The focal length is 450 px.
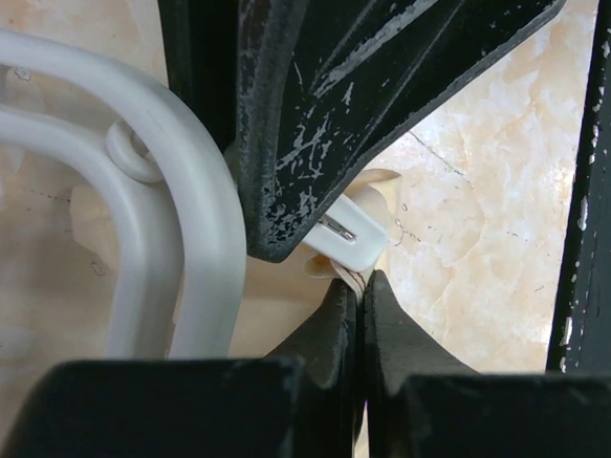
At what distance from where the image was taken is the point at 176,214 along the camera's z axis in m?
0.080

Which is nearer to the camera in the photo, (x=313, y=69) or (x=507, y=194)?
(x=313, y=69)

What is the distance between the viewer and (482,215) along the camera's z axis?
22.1 cm

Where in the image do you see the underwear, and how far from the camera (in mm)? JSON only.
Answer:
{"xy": [359, 278], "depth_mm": 125}

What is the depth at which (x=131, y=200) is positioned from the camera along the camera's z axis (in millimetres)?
76

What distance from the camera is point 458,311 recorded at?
218 mm

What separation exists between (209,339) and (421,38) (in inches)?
2.47

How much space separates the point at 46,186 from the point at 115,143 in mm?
144

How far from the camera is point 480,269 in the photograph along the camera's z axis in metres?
0.220

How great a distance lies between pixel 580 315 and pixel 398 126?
0.655 ft

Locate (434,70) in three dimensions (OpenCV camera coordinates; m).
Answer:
(0.024, -0.030, 0.083)

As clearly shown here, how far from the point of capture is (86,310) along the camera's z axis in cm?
19.8

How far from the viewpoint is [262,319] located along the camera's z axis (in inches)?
7.37

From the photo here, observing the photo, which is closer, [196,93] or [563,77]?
[196,93]

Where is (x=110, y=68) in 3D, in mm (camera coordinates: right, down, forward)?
(-30, -25, 74)

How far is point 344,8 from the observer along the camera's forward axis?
0.213 feet

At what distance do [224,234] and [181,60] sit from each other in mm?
31

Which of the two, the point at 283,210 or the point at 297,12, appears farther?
the point at 283,210
